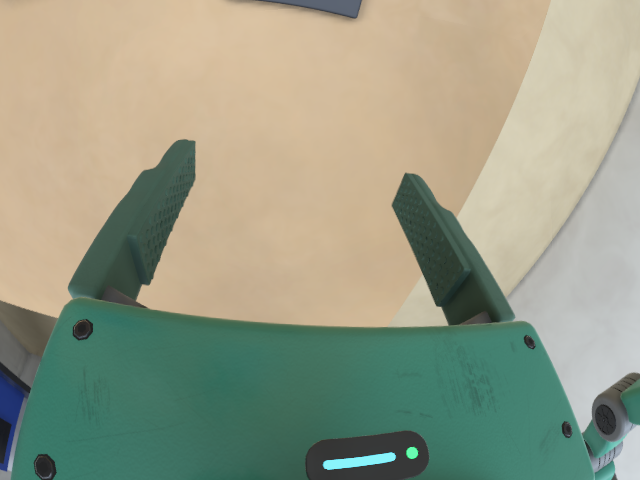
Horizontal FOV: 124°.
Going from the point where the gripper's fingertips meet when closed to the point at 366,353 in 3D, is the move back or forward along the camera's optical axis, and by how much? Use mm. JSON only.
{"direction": "back", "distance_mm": 94}

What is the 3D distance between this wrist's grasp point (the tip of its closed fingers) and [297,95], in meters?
0.14

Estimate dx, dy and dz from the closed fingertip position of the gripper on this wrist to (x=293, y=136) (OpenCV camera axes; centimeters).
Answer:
(-1.6, -6.6, 12.8)

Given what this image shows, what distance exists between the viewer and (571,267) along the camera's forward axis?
1415 millimetres

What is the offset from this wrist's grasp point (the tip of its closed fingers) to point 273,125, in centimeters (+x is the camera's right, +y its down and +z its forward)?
(-3.4, -7.5, 11.8)

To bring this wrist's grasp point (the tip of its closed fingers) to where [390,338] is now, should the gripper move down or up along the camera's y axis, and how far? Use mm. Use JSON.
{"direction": "down", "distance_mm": 51}

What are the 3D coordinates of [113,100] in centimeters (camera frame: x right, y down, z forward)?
(-20.1, -13.6, 21.6)

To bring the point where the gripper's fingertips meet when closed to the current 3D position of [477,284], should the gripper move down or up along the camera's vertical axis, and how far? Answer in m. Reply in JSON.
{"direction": "down", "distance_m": 0.048}

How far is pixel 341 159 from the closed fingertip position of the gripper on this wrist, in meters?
0.16

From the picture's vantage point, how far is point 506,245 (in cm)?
157.3

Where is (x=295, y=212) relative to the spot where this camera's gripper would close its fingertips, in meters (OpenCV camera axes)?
(-0.018, 0.002, 0.187)

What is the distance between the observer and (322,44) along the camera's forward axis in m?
0.21

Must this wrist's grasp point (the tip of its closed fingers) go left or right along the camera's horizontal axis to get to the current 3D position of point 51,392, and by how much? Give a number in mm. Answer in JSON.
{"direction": "left", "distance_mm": 31}

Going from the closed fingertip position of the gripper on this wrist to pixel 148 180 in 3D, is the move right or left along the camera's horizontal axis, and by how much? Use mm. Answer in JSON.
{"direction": "left", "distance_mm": 52}

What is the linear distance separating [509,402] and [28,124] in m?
0.44

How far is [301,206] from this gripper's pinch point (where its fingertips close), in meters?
0.18

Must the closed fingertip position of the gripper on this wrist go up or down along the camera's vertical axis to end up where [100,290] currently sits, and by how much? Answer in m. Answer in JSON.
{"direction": "down", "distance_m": 0.045}

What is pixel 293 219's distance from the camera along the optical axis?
1.102 feet

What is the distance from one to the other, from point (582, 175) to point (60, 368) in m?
2.07

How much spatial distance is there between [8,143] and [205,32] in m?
0.30
